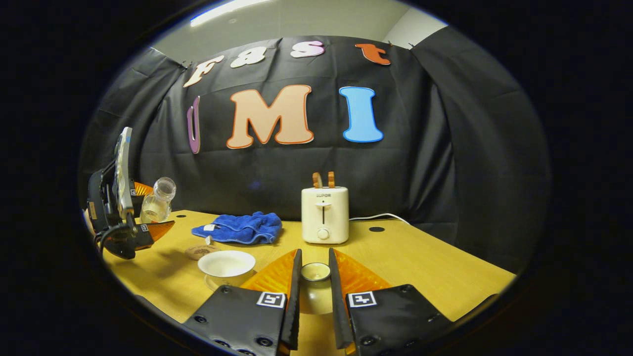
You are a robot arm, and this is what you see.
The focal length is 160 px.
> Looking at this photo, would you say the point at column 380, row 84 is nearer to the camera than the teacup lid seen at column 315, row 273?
No
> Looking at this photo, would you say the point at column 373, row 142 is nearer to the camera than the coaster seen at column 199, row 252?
No
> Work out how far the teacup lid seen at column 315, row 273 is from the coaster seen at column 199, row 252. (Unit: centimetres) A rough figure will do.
About 34 centimetres
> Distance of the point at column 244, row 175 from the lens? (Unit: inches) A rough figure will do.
About 26 inches
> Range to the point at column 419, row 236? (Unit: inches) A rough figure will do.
About 15 inches
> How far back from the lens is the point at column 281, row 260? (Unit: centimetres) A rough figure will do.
About 12 centimetres
